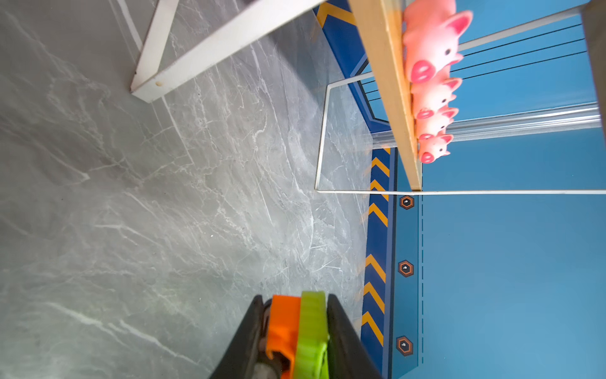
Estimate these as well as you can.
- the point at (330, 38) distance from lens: 45.9 centimeters
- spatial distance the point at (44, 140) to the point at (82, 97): 3.1 centimeters
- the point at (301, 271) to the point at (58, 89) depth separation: 22.1 centimeters
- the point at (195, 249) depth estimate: 18.8 centimeters
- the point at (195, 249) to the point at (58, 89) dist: 13.1 centimeters
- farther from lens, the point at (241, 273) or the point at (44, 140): the point at (241, 273)
